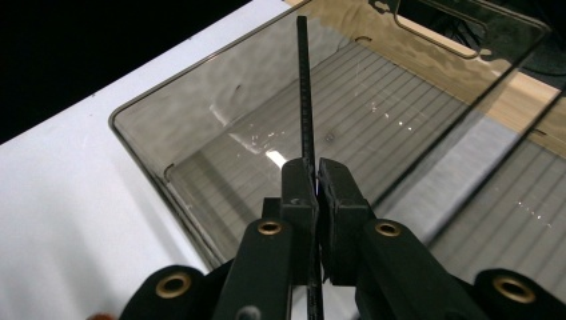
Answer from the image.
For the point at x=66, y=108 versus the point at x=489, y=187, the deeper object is the point at x=66, y=108.
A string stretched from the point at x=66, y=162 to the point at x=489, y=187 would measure 36 cm.
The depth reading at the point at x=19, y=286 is 21 cm.
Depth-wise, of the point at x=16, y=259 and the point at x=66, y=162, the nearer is the point at x=16, y=259.
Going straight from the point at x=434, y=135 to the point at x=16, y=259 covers 35 cm.
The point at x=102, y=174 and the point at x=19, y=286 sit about 10 cm from each other.
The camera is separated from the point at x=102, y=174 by 26 cm.
